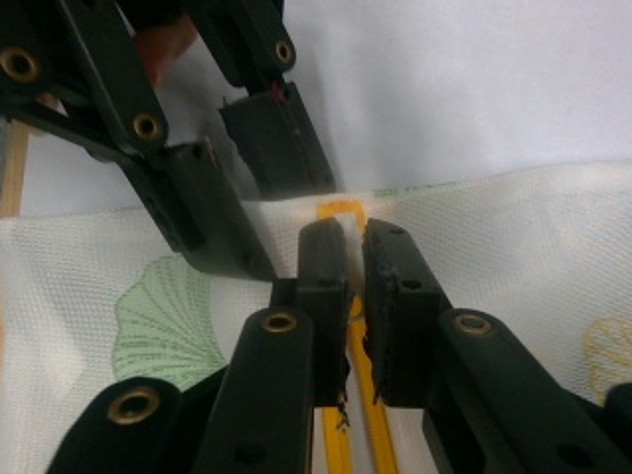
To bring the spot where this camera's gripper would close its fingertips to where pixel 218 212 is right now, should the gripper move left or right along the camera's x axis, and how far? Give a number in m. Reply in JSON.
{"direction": "left", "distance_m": 0.029}

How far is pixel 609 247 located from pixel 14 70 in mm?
168

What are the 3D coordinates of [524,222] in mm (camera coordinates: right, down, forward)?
(70, -5, 144)

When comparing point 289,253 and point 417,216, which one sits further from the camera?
point 417,216

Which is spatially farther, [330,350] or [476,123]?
[476,123]

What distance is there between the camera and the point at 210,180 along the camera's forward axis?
0.098 meters

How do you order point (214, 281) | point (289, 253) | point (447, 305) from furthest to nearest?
point (214, 281)
point (289, 253)
point (447, 305)

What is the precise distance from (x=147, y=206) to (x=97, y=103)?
2.7 cm

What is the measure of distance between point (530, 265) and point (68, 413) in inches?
5.76

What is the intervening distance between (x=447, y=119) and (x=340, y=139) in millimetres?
42

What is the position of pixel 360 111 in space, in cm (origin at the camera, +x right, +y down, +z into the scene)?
(1.7, -4.8, 16.3)

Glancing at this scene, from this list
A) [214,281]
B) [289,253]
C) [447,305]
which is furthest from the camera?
[214,281]

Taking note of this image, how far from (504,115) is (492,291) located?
71mm

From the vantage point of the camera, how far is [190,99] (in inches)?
6.39

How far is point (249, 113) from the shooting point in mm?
128

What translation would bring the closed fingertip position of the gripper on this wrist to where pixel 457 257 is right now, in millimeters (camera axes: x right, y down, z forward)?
(39, 0, 26)

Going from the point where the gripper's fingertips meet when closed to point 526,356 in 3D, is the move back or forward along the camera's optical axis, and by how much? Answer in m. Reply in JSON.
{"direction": "back", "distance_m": 0.051}

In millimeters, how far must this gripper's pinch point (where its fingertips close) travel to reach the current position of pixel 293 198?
31

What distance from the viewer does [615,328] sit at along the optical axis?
13.0cm

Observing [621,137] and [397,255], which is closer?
[397,255]

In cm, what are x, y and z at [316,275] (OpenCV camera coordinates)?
(0.0, 0.7, 7.7)

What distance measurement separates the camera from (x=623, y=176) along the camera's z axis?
0.153 m

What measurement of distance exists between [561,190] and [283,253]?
0.347 ft

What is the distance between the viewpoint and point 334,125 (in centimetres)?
16.0

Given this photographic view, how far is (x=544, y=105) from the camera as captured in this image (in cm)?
16.7

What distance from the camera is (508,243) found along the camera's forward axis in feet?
0.464

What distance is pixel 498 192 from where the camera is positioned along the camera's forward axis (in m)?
0.149
